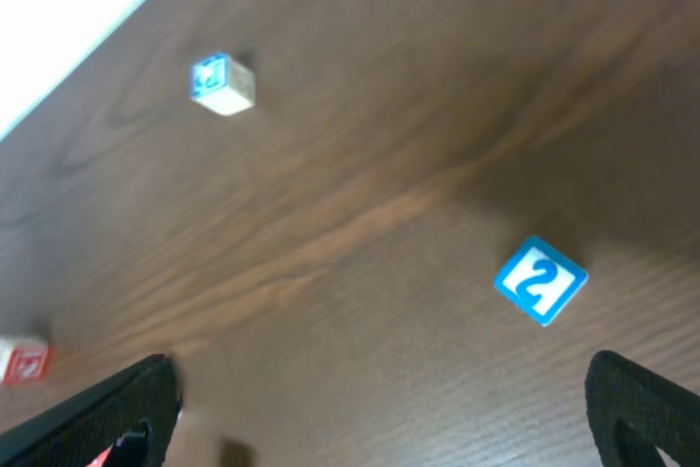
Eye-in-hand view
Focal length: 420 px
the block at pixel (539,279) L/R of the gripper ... Right.
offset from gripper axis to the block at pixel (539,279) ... Right by 7.1 cm / down by 2.4 cm.
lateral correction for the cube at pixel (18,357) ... Left.
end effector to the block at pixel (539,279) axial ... 8.7 cm.
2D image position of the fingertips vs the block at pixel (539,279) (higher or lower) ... Lower.
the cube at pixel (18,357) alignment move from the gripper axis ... Left by 30.4 cm / down by 17.2 cm.
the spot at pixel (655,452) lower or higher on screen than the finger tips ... Lower.
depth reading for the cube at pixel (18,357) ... 35.2 cm.
